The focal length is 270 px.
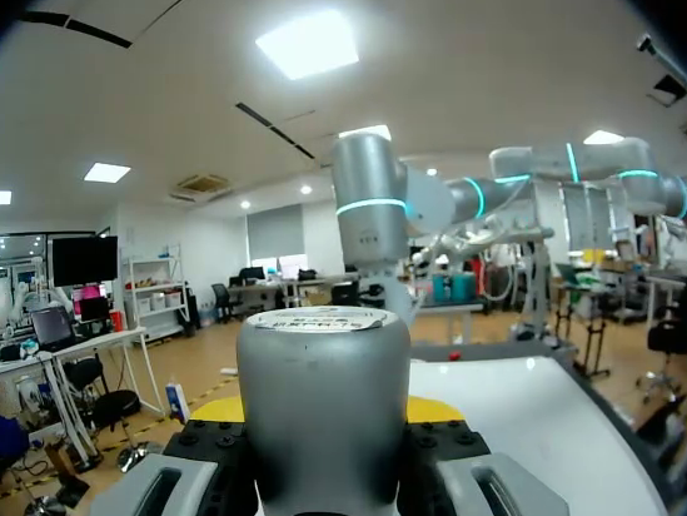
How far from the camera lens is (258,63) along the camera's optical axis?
1592 mm

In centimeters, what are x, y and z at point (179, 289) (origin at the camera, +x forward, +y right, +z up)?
(428.3, -307.7, -54.0)

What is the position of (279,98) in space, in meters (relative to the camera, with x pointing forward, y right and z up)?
(2.143, -0.579, 1.534)

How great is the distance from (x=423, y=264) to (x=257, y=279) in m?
4.506

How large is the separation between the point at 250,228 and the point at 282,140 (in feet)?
10.474

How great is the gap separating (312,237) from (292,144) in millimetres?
2581

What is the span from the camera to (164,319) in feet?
12.706

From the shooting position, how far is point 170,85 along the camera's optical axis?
1.501m

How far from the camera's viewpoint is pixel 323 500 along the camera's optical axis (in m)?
0.053

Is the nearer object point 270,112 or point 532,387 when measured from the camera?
point 532,387

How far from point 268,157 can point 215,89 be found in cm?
166.1

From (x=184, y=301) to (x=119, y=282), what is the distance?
1335mm

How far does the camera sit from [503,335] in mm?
2676

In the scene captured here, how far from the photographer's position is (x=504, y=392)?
0.424 metres

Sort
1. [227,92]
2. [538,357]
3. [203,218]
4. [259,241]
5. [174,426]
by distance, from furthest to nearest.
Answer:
1. [259,241]
2. [203,218]
3. [227,92]
4. [174,426]
5. [538,357]

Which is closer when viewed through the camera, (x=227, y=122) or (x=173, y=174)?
(x=227, y=122)

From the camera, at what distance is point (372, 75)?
1952mm

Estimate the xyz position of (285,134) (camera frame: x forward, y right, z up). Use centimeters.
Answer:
(289.1, -66.8, 149.4)

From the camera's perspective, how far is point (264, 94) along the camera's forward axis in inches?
79.98

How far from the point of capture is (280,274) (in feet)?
18.449

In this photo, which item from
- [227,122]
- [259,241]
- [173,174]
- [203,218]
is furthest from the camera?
[259,241]

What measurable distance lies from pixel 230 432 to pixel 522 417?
0.489 metres

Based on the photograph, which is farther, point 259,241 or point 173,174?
point 259,241
